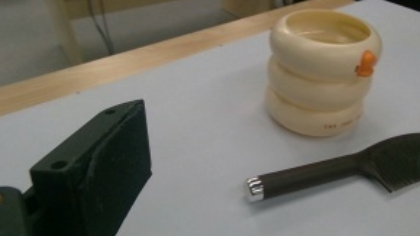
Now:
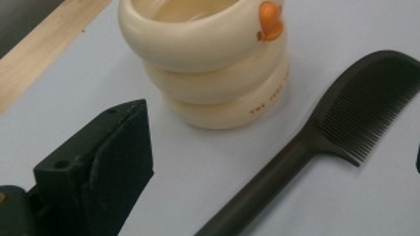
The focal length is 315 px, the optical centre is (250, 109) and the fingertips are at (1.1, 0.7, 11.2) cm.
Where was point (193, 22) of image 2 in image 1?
[320, 43]
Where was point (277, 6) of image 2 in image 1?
[375, 57]
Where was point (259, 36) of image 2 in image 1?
[356, 69]
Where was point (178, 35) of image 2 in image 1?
[306, 47]
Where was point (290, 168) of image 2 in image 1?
[339, 170]
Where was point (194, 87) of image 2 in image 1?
[295, 87]
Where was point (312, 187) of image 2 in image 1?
[349, 193]
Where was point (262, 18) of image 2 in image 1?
[363, 59]
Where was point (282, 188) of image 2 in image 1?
[327, 180]
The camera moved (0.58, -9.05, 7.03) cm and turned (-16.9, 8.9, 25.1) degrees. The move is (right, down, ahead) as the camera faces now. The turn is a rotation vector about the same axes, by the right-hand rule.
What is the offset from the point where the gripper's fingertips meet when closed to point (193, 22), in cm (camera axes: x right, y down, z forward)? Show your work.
Match in image 1: (320, 43)
Lens distortion: small
Corrected for the turn = (320, 43) rotated by (16.9, -8.9, -25.1) degrees = (217, -75)
Shift in y = -75 - 22 = -97 px
Pixels from centre = -75 - 109 = -184 px
Depth = (focal length * move down - pixels from centre * move ahead) / shift = (315 * (-9.05) - (-184) * 7.03) / (-97) = (-2850.75 - (-1293.52)) / (-97) = -1557.23 / (-97) = 16.1 cm
Right of the camera = (x - centre x) * depth / focal length = (193 - 250) * 16.1 / 315 = -2.9 cm
Down from the camera = (y - centre y) * depth / focal length = (22 - 109) * 16.1 / 315 = -4.4 cm
From the fingertips = (right, down, depth) - fingertips = (-2.9, -4.4, 16.1) - (1.1, 0.7, 11.2) = (-4.0, -5.1, 4.9) cm
Is that point where the fingertips would close? no
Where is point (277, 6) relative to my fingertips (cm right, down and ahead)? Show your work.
Match in image 1: (375, 57)
Lens distortion: small
Corrected for the turn = (375, 57) rotated by (16.9, -8.9, -25.1) degrees = (277, -82)
Shift in y = -82 - 6 = -88 px
Pixels from centre = -82 - 109 = -191 px
Depth = (focal length * move down - pixels from centre * move ahead) / shift = (315 * (-9.05) - (-191) * 7.03) / (-88) = (-2850.75 - (-1342.73)) / (-88) = -1508.02 / (-88) = 17.1 cm
Right of the camera = (x - centre x) * depth / focal length = (277 - 250) * 17.1 / 315 = 1.5 cm
Down from the camera = (y - centre y) * depth / focal length = (6 - 109) * 17.1 / 315 = -5.6 cm
From the fingertips = (right, down, depth) - fingertips = (1.5, -5.6, 17.1) - (1.1, 0.7, 11.2) = (0.4, -6.3, 5.9) cm
Is that point where the fingertips would close? no
